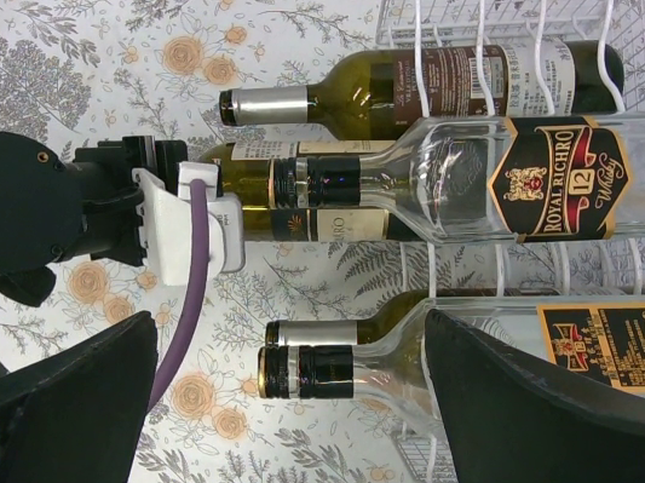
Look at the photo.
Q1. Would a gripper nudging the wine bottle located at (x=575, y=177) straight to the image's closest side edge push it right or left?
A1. Right

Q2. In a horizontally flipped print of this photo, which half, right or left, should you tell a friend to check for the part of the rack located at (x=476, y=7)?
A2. Left

